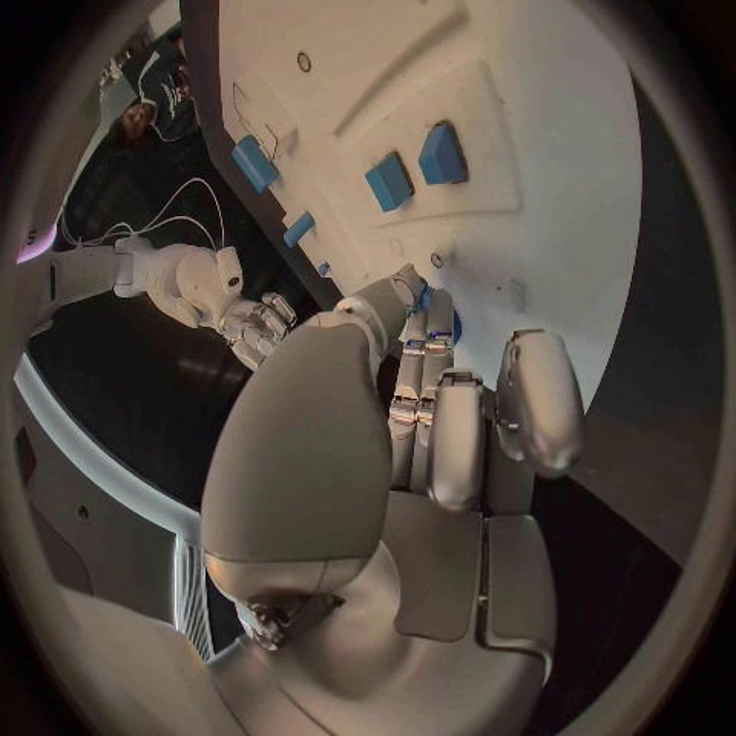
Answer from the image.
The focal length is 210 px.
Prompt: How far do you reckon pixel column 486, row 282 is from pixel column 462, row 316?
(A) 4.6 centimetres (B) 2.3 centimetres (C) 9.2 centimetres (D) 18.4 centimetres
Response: A

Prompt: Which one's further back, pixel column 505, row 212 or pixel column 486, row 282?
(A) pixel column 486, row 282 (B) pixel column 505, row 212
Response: A

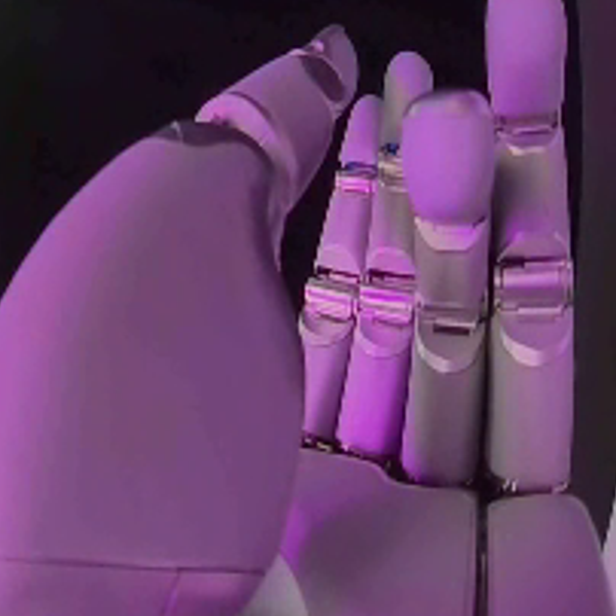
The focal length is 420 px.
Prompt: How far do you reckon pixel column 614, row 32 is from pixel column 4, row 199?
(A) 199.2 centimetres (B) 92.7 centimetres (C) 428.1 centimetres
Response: B

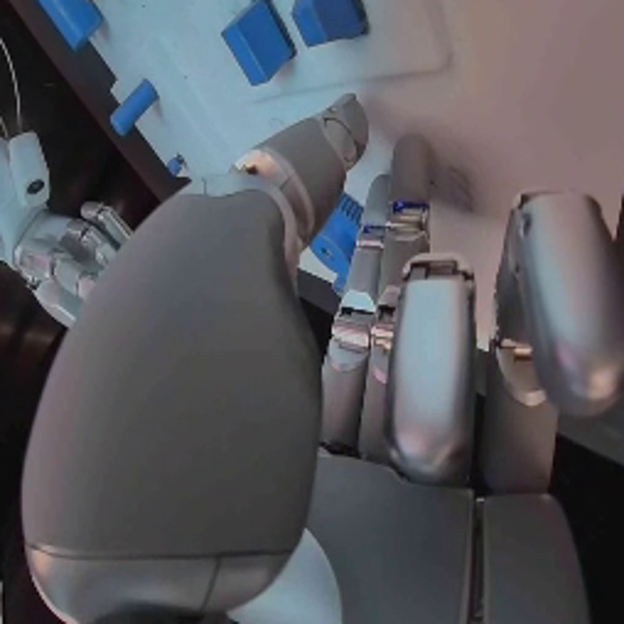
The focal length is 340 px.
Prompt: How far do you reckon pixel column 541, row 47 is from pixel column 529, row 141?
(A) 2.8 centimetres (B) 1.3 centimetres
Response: A

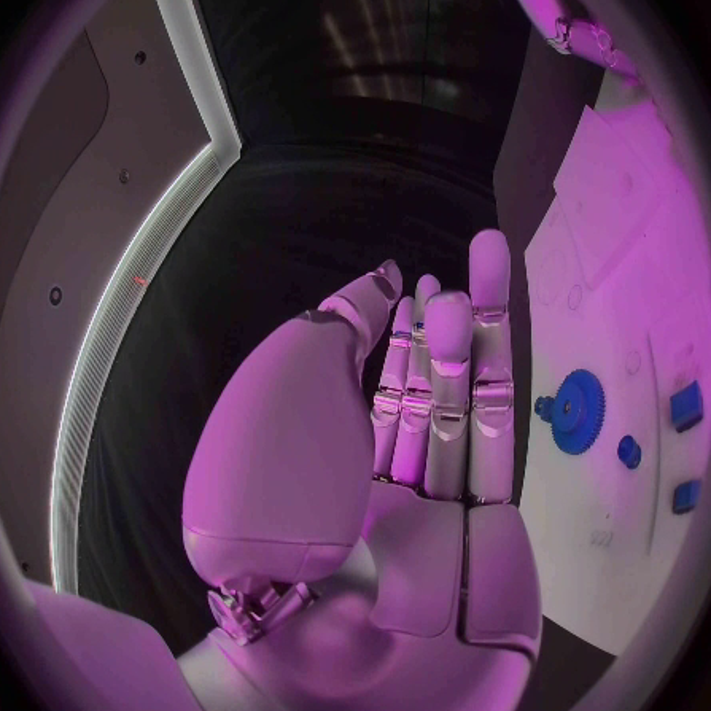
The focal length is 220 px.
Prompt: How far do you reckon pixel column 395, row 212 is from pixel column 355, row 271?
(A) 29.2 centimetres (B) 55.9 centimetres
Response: A

